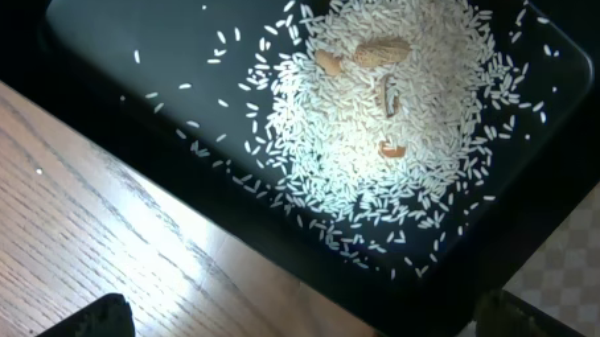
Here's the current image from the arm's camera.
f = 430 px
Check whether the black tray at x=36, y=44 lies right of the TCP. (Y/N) N
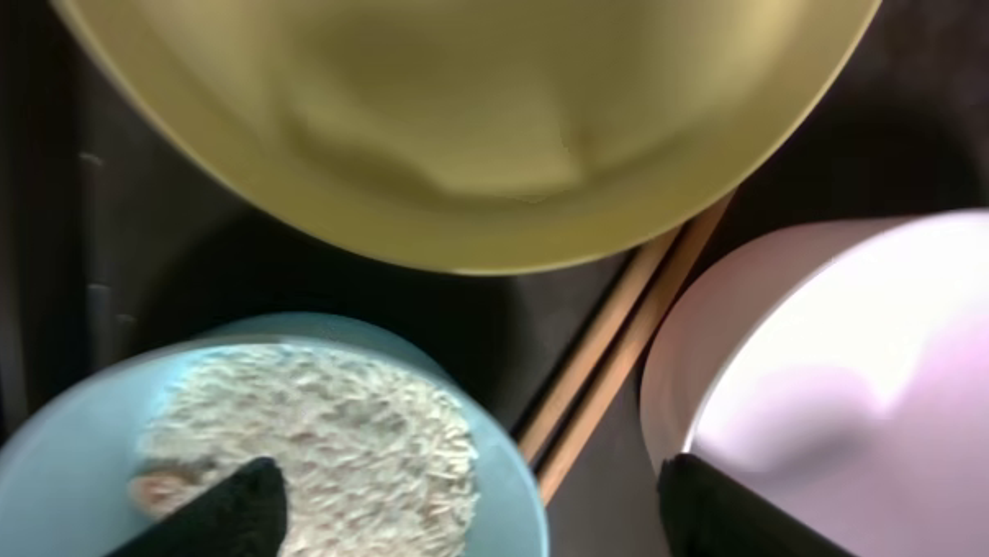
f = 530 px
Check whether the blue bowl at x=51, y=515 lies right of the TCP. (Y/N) N
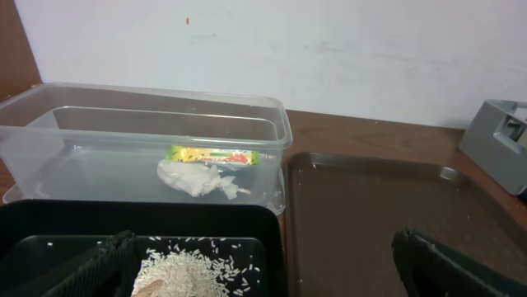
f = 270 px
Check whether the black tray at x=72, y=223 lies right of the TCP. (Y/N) N
